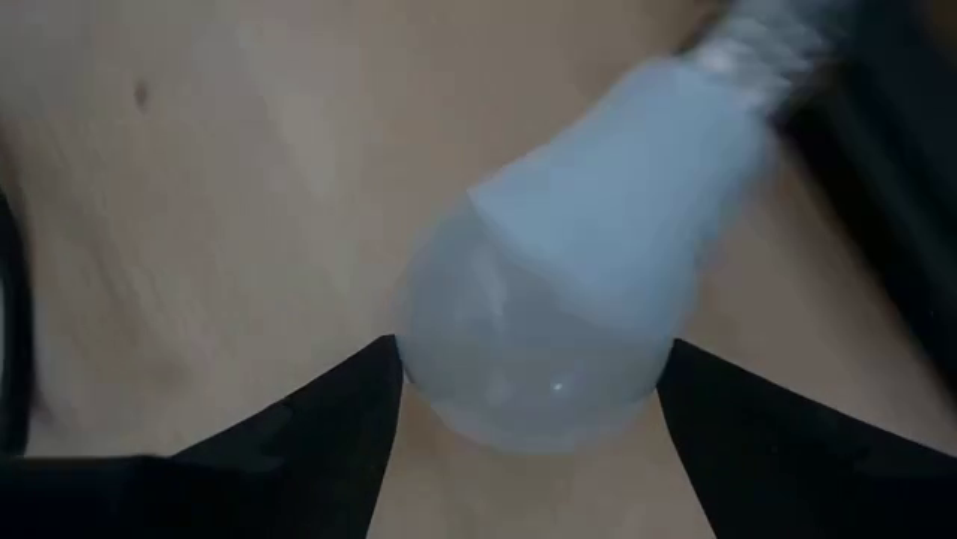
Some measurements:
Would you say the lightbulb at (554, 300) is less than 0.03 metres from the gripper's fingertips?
yes
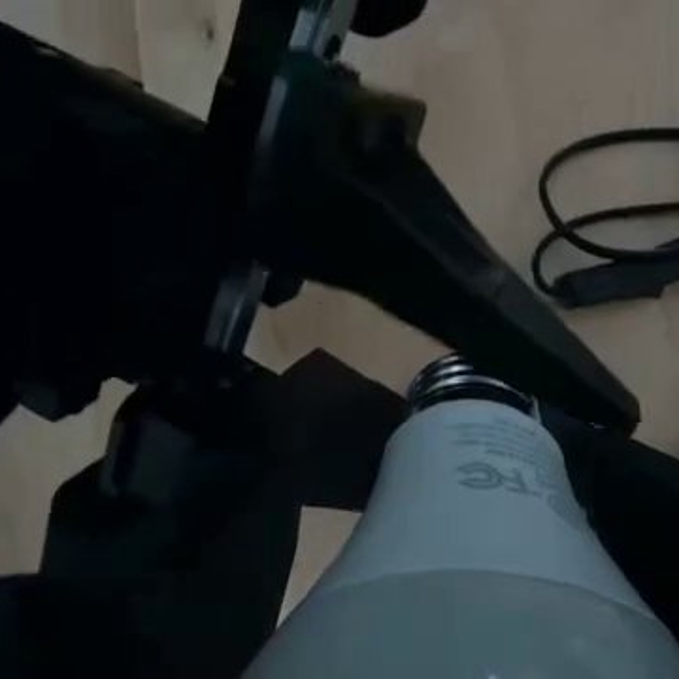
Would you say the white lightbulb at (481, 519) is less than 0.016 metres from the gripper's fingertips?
no
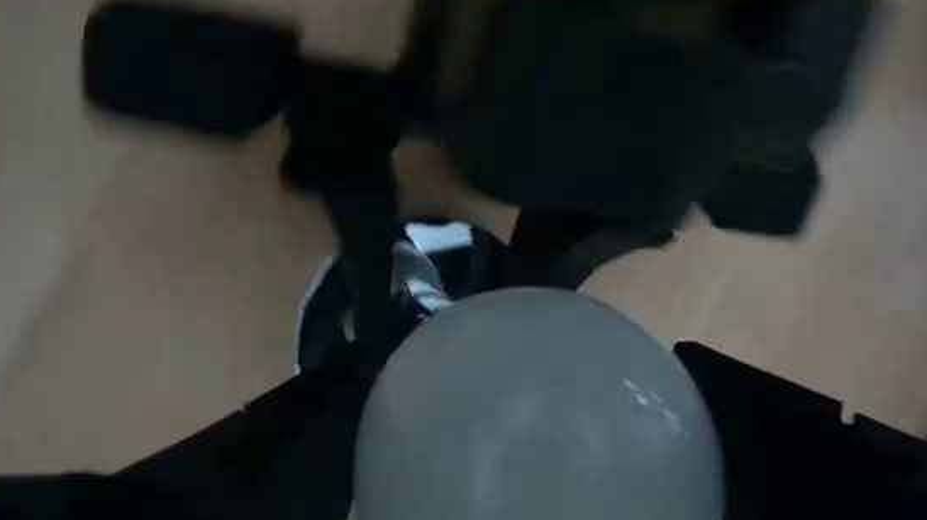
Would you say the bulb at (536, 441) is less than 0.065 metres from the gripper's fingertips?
yes
